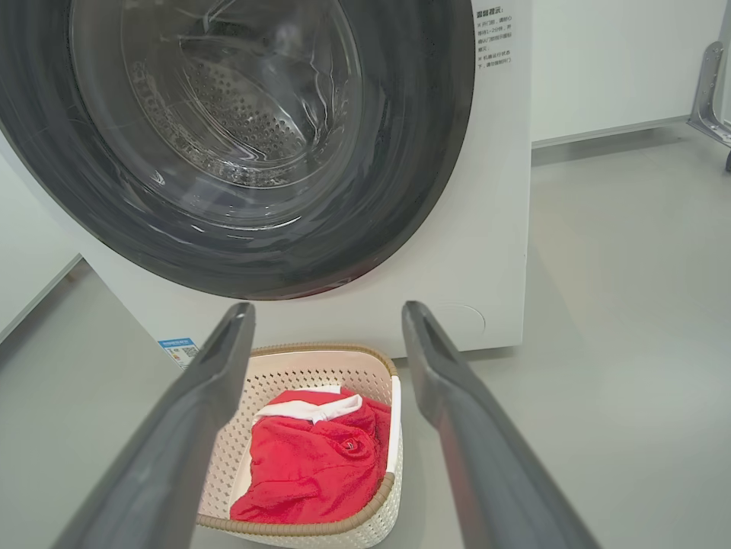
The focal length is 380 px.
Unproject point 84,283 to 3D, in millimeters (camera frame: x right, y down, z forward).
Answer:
(-1033, 29, 1298)

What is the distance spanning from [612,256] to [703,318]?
0.203 metres

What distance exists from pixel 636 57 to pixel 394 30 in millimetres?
862

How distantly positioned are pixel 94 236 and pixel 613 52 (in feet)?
3.643

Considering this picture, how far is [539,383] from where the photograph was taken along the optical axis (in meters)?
0.582

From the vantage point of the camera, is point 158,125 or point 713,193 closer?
point 158,125

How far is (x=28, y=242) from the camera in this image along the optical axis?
3.358ft

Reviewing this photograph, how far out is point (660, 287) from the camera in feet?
2.224

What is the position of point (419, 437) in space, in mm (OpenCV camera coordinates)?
(81, 245, 550)

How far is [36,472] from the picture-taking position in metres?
0.648

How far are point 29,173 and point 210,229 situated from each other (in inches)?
9.16

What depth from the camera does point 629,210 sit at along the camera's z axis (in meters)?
0.885

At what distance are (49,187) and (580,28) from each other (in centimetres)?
105.7

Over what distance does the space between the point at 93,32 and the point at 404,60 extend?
31.7cm

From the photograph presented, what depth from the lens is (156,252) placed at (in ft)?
1.585

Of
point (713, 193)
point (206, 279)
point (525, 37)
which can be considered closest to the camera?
point (525, 37)

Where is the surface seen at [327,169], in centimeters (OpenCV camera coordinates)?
(-4.6, -12.4, 45.2)

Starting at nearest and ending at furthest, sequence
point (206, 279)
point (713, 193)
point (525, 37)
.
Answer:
point (525, 37), point (206, 279), point (713, 193)

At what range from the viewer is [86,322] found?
1.083m

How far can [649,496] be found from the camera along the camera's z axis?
425 millimetres

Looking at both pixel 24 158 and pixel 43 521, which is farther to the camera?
pixel 43 521

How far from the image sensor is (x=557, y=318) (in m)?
0.680

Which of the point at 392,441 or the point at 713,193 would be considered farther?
the point at 713,193
